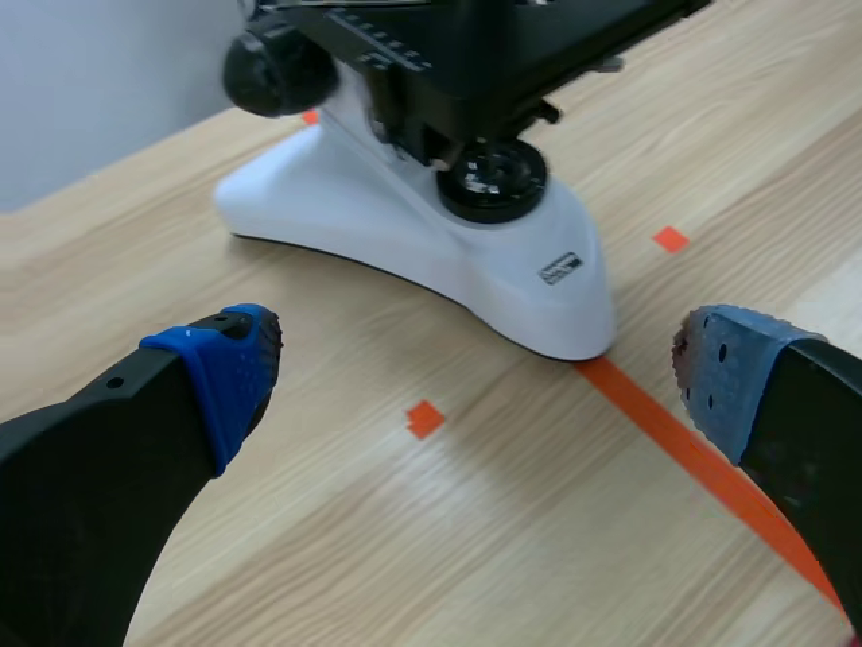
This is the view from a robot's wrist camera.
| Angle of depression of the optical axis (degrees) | 55 |
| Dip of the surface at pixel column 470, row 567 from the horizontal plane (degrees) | 0 |
